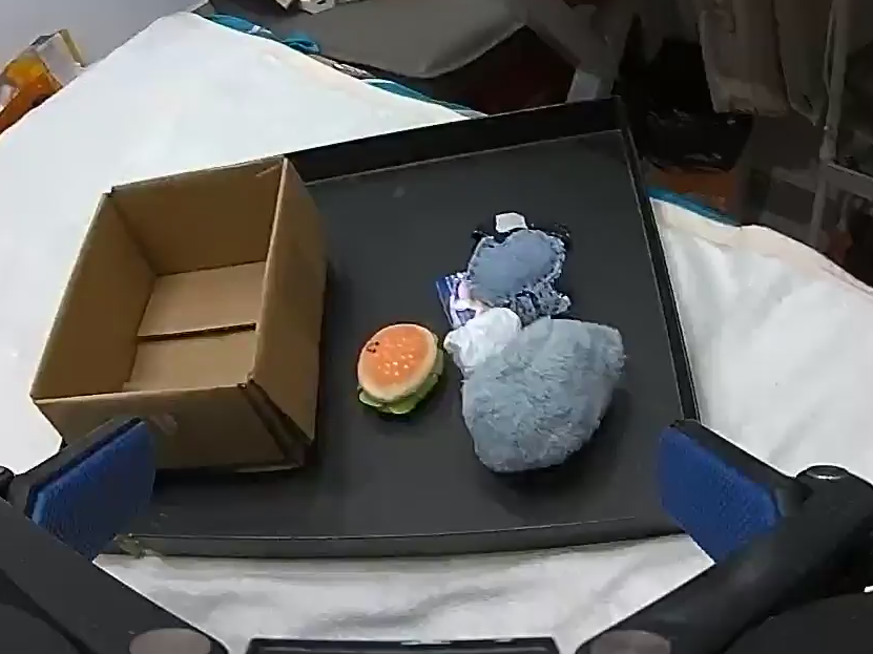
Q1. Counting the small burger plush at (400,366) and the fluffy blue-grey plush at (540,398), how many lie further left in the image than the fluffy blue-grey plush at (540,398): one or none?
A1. one

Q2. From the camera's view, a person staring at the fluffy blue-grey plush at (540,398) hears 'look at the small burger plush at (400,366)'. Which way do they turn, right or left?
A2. left

